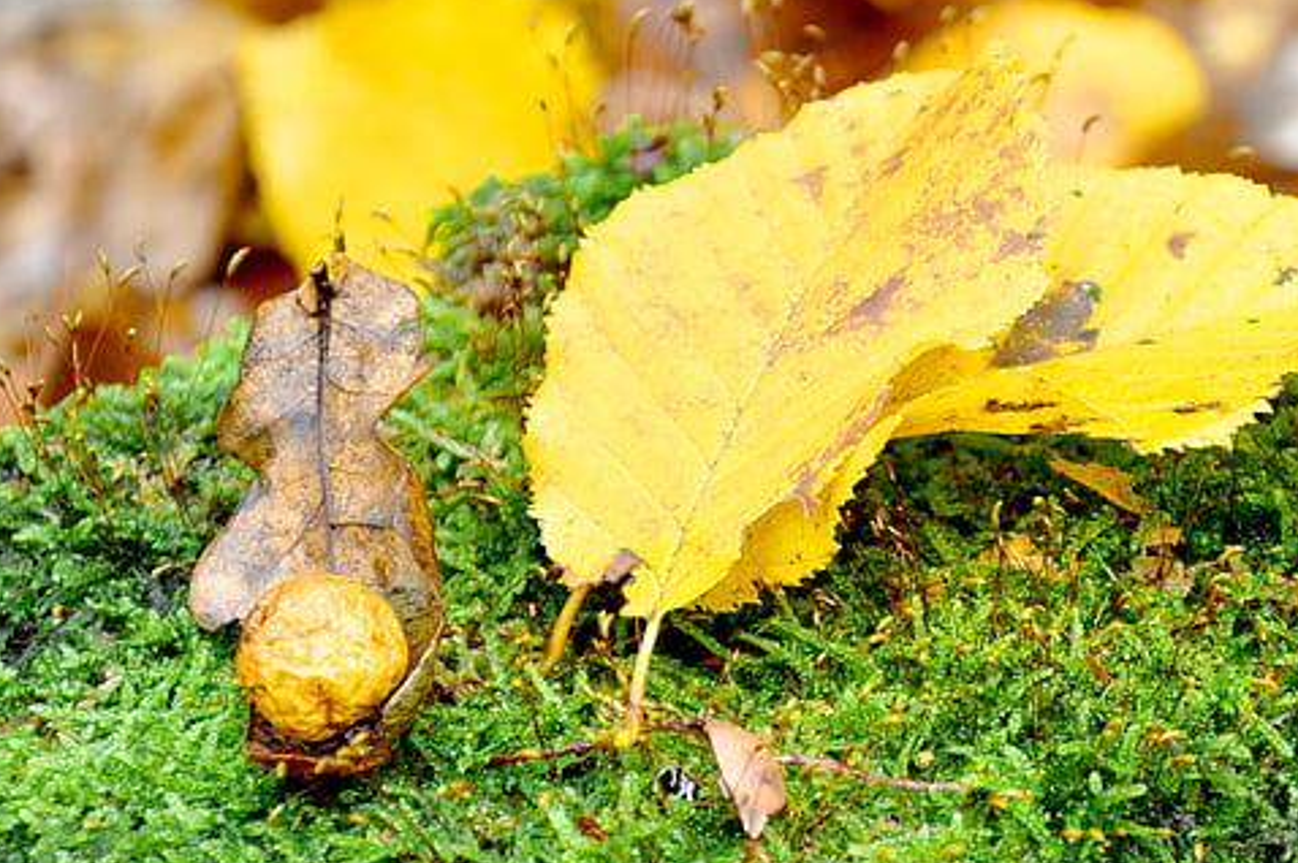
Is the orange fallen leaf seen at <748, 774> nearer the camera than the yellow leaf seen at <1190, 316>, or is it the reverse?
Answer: The orange fallen leaf.
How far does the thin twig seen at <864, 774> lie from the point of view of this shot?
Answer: About 17 cm.
